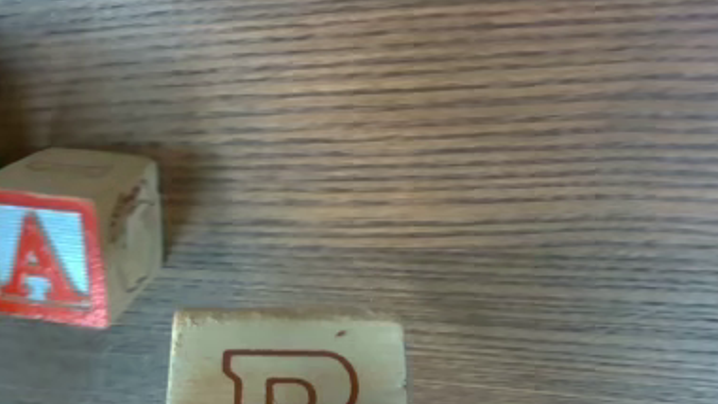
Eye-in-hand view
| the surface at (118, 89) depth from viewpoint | 13.6 centimetres. |
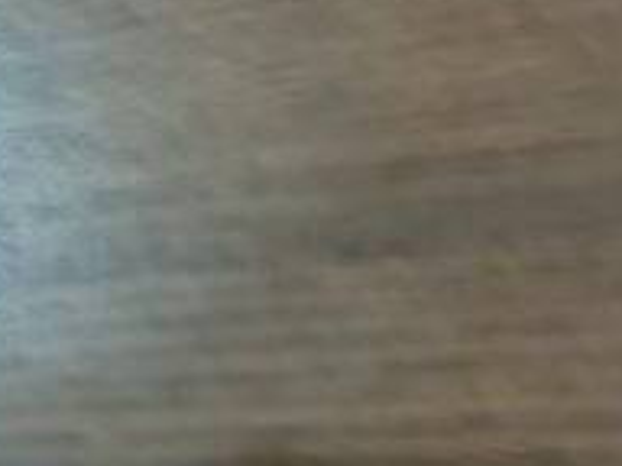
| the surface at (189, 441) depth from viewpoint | 10.7 centimetres. |
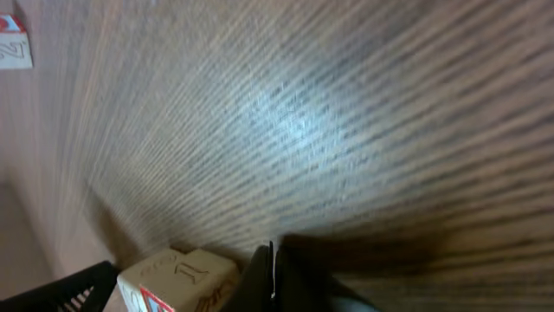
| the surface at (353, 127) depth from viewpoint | 6.6 centimetres. |
